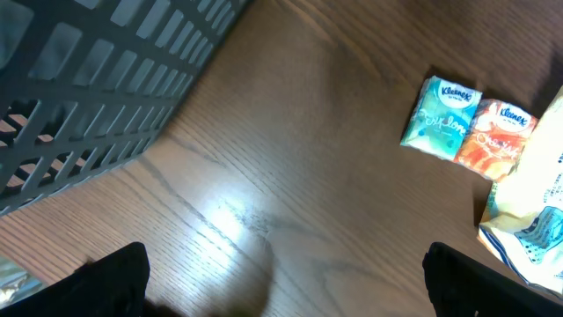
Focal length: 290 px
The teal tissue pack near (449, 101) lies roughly 265 mm from the fingertips.
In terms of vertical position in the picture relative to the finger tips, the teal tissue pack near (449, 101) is further up.
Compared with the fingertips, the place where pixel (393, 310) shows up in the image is lower.
